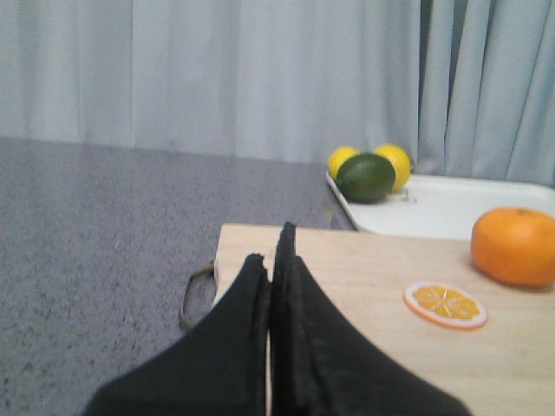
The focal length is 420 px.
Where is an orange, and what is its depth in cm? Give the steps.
Position in the image: (513, 238)
Endpoints: (512, 207), (512, 284)
Apparent size = 284 - 207 = 77 px
Actual size: about 6.6 cm
Depth = focal length * actual size / apparent size = 420 * 6.6 / 77 = 36.0 cm
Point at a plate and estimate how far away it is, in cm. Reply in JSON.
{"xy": [434, 207], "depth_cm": 58.8}
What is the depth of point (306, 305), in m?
0.09
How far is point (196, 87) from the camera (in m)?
0.73
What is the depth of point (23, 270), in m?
0.34
